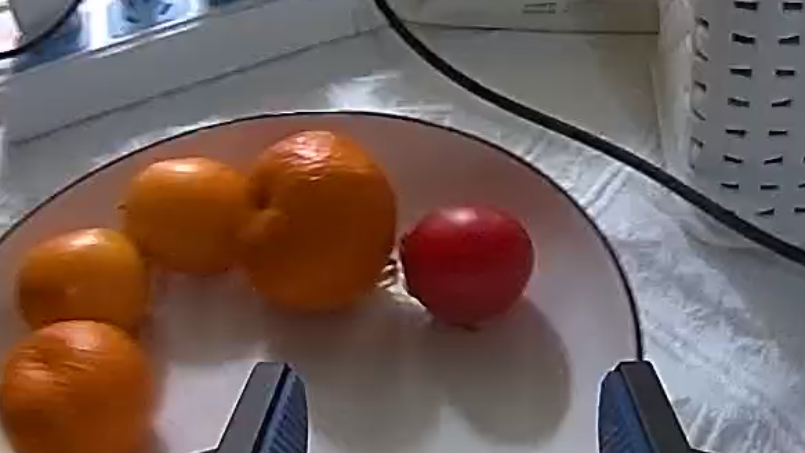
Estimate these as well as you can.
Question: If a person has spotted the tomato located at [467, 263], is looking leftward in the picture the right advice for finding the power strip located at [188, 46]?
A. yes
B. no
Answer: A. yes

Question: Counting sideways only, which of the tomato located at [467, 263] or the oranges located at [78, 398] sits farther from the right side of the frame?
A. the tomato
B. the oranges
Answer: B. the oranges

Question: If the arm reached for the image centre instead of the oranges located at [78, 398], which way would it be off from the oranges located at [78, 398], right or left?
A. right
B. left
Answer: A. right

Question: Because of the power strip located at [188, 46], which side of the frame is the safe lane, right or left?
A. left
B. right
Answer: B. right

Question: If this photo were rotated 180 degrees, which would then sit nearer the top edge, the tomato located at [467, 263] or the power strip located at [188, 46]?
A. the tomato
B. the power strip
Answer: A. the tomato

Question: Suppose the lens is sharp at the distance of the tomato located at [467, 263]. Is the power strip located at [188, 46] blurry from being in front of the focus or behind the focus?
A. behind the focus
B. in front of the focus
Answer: A. behind the focus

